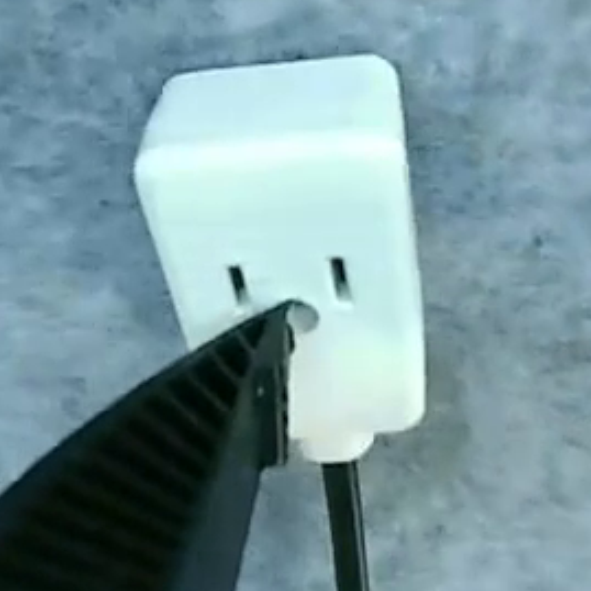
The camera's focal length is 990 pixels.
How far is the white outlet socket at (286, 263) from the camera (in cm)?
13.4
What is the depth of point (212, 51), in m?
0.14
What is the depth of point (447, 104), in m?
0.15
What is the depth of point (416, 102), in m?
0.15
